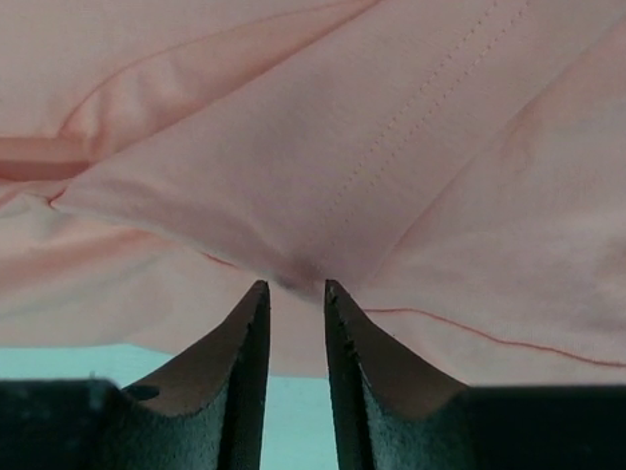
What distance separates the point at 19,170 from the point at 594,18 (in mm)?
196

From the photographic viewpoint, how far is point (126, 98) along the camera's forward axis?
17.3cm

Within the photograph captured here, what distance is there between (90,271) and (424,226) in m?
0.122

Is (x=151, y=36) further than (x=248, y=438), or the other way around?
(x=151, y=36)

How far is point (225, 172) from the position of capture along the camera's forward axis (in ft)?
0.517

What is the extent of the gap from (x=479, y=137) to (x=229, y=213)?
83mm

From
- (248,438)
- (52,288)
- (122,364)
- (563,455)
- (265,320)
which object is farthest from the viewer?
(122,364)

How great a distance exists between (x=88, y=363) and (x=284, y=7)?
17.8 cm

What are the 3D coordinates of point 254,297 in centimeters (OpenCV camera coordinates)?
(-1.4, 1.5, 12.5)

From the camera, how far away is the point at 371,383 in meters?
0.076

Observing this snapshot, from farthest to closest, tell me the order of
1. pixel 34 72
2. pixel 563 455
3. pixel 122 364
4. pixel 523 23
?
pixel 122 364
pixel 34 72
pixel 523 23
pixel 563 455

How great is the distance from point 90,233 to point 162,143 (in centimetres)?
5.4

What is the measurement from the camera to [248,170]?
15.8 cm

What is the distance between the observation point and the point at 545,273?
7.55 inches

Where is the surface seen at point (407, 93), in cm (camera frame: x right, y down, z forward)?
(2.9, -4.3, 15.9)

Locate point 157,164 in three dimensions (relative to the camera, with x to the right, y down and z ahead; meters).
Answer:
(-0.047, -0.021, 0.156)

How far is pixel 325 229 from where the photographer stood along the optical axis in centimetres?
16.6

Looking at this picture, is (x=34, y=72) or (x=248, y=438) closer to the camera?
(x=248, y=438)

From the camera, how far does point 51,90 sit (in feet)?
0.570

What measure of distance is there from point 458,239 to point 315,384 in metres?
0.094

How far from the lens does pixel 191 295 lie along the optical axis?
0.203 m

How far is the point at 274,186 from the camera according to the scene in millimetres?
160

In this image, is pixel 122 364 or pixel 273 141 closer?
pixel 273 141
